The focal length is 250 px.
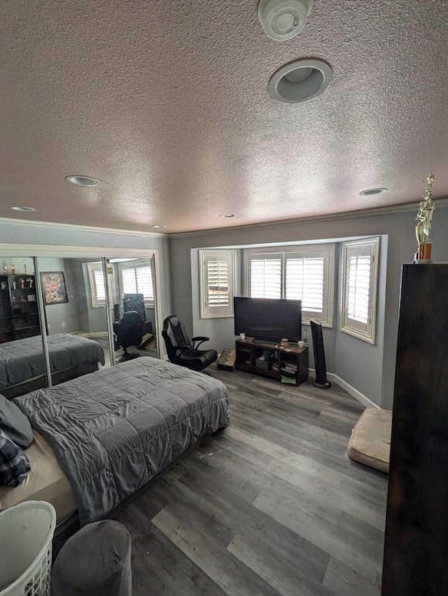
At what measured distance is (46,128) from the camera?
1.06 m

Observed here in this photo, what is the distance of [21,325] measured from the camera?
345cm

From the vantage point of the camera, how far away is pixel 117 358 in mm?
4644

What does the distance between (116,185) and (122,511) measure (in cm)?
251

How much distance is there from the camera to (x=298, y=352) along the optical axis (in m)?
3.97

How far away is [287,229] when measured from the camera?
3.64 metres

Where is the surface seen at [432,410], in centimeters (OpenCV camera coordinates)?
(83, 45, 102)

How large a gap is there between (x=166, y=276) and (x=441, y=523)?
4.67 m

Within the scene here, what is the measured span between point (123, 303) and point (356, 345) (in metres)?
3.92

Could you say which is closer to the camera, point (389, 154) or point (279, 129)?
point (279, 129)

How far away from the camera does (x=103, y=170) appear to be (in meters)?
1.54

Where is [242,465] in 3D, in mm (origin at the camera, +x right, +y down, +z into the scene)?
(180, 1598, 2444)

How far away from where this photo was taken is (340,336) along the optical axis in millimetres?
3996

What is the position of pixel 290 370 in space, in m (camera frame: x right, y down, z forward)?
(1.06, 1.15, 4.07)

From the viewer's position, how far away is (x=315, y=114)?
994 mm

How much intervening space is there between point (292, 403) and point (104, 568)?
271 cm

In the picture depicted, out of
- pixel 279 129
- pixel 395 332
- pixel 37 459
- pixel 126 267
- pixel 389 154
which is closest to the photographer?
pixel 279 129

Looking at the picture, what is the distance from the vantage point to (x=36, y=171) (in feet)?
5.03

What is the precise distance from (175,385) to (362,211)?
2982 mm

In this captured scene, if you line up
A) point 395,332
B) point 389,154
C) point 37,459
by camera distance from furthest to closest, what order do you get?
point 395,332
point 37,459
point 389,154

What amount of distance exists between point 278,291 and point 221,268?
1.18 metres

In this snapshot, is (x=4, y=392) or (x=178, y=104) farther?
(x=4, y=392)
